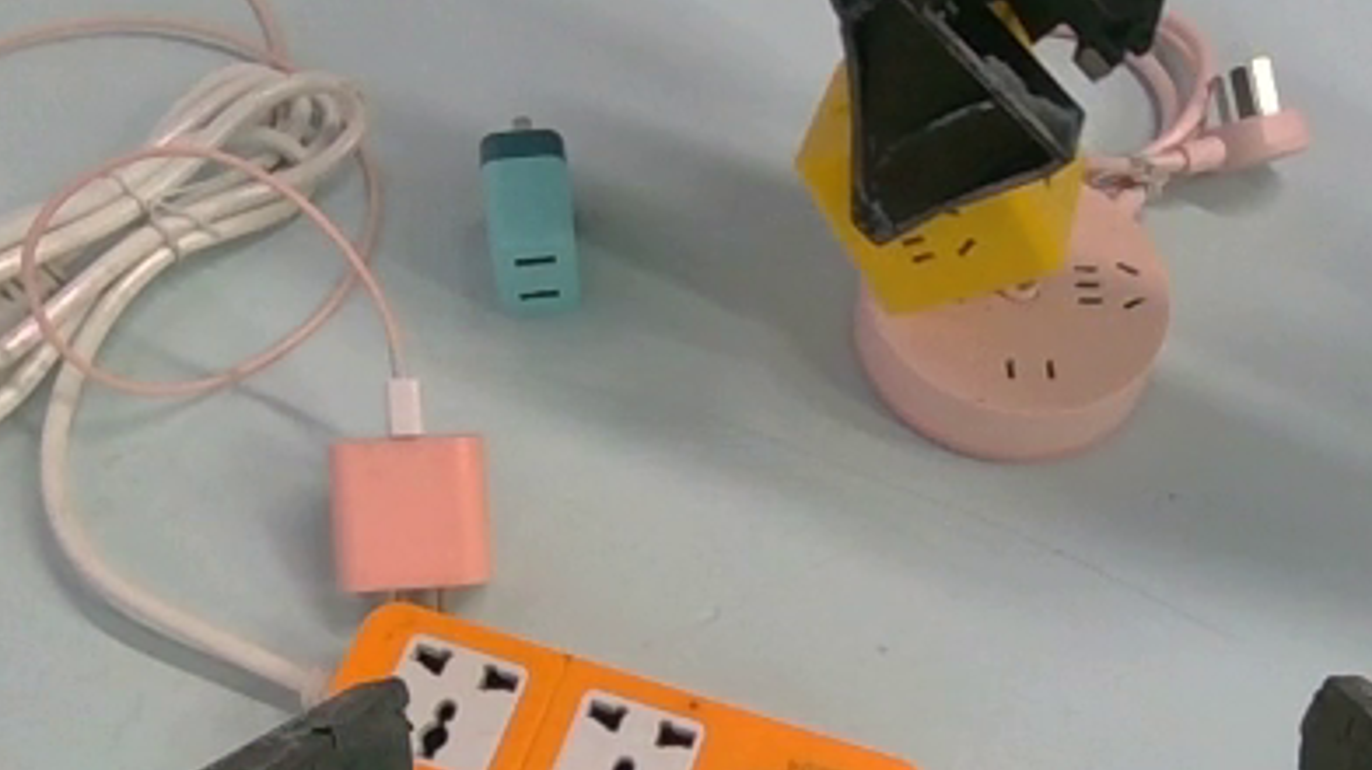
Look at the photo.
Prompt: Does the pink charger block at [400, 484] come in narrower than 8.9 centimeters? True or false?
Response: true

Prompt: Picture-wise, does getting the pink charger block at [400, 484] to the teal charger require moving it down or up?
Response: up

